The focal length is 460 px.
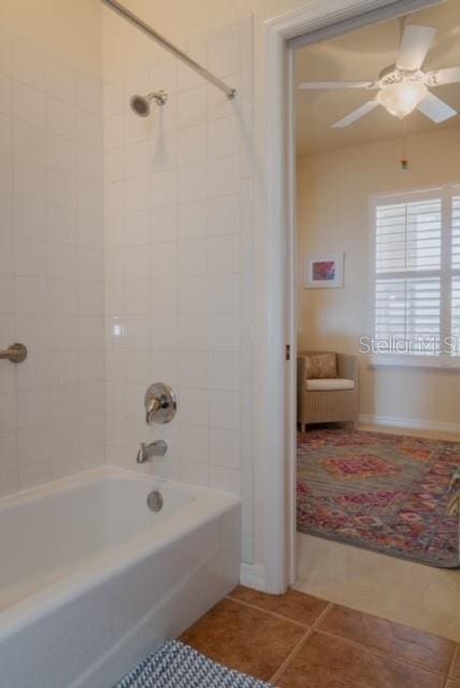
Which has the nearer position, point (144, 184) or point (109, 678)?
point (109, 678)

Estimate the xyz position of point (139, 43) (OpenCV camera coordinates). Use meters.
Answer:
(-0.42, -1.38, 2.12)

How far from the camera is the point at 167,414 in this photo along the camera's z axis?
2.08 meters

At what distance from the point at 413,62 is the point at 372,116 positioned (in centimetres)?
150

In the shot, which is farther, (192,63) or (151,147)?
(151,147)

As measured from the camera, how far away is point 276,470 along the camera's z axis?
5.92 feet

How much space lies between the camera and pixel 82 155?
2.17m

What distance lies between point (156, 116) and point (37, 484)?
1.70 metres

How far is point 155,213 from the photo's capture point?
211 cm

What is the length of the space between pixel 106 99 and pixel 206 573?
216cm

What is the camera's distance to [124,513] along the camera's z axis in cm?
212

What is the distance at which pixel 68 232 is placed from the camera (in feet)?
6.93

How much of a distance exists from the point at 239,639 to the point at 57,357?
134cm

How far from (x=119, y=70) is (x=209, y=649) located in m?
2.43

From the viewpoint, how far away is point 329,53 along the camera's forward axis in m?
3.11

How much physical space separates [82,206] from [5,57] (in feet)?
2.06

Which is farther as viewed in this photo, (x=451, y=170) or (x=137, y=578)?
(x=451, y=170)

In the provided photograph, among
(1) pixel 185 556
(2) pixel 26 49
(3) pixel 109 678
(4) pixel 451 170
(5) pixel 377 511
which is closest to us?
(3) pixel 109 678

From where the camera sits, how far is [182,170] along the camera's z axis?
2014 millimetres

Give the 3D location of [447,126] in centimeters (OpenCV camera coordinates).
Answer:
(205, -205, 436)

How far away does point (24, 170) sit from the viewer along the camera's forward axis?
1914 millimetres

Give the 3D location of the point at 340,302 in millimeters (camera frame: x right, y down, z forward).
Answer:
(1188, -446, 4996)

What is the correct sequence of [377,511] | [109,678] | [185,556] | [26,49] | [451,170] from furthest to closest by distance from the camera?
1. [451,170]
2. [377,511]
3. [26,49]
4. [185,556]
5. [109,678]
